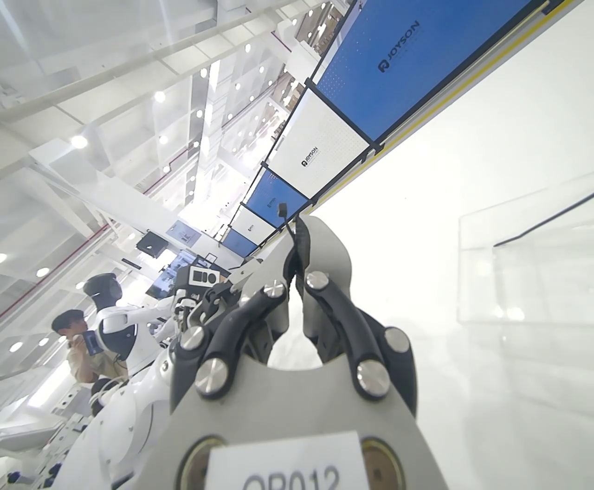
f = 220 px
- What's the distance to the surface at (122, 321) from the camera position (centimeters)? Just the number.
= 133
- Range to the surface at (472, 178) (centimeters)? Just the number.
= 25
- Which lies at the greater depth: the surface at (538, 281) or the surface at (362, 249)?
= surface at (362, 249)
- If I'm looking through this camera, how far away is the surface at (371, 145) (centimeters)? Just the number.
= 234
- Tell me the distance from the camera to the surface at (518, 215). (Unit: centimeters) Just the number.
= 18
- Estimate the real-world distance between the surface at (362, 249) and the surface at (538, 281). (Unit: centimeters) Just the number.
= 22
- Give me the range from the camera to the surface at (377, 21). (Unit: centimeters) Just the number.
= 164
